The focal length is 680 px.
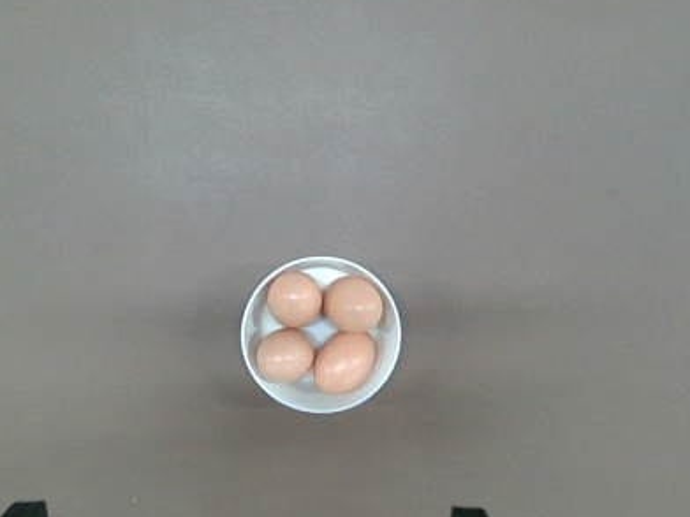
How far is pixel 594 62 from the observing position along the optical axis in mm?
551

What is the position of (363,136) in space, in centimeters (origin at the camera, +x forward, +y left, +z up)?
(54.3, -1.4, 9.6)

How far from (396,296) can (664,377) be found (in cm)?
23.6

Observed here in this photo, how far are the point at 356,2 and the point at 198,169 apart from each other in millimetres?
179

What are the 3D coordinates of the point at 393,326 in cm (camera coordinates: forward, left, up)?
(52.2, -3.6, -5.2)

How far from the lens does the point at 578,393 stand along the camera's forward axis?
22.74 inches

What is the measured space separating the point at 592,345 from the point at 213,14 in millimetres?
405

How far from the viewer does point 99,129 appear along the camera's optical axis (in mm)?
527

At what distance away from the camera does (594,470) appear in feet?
1.920

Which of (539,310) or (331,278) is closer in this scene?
(331,278)

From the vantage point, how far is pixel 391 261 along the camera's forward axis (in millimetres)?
555

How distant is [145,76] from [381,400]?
322 mm

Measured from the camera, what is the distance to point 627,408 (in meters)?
0.582

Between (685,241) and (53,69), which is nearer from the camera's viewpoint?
(53,69)

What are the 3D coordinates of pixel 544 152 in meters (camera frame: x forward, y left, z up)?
(0.556, -0.158, 0.085)

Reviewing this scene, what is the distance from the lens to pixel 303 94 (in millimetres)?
537

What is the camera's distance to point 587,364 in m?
0.576

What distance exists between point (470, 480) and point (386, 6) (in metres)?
0.394

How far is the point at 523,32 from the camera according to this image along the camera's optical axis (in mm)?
545

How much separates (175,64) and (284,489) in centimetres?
35.9

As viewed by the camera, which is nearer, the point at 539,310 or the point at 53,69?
the point at 53,69
